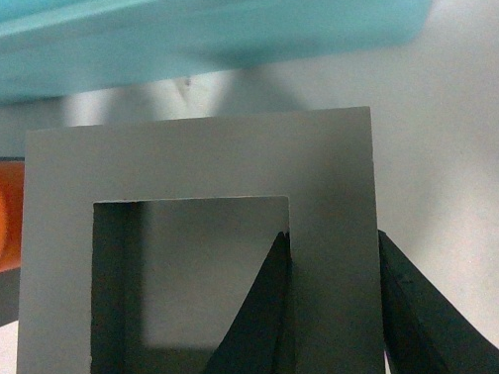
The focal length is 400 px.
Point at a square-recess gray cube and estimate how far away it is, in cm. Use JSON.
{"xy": [153, 219], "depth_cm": 11.0}
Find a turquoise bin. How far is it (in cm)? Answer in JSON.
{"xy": [69, 13], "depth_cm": 11.8}
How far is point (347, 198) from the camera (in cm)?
8.8
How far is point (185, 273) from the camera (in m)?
0.108
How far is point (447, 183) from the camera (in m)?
0.172
